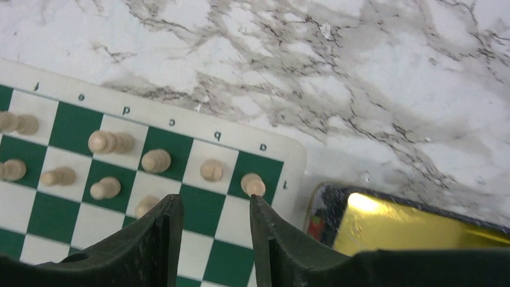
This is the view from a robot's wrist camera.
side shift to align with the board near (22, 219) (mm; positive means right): -159
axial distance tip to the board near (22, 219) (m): 0.035
